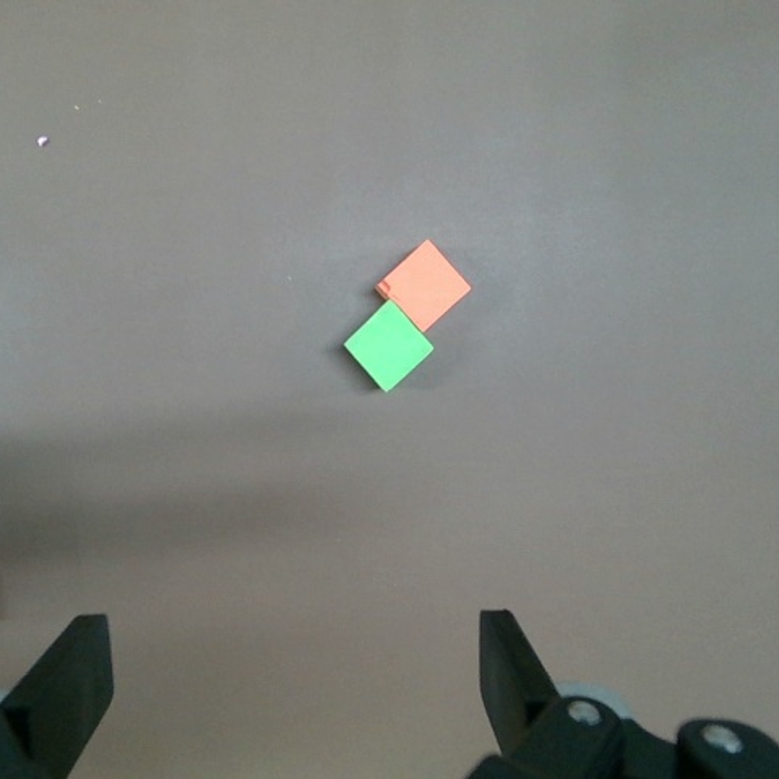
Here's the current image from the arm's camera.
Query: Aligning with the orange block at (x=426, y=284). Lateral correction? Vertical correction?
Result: 9.2 centimeters to the right; 10.8 centimeters up
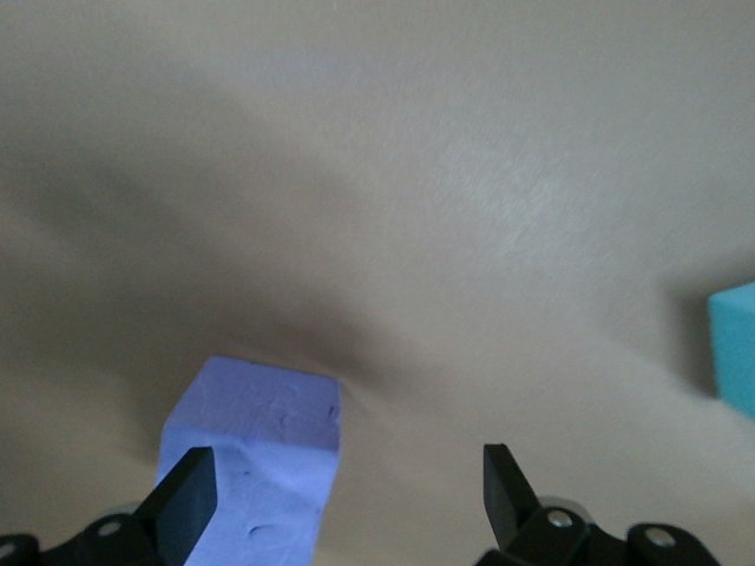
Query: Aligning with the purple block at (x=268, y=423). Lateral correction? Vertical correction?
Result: 2.8 centimeters to the left; 1.2 centimeters up
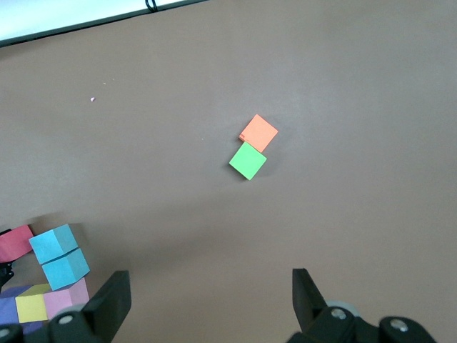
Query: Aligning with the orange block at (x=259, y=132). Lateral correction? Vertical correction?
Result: 7.7 centimeters to the right; 9.5 centimeters up
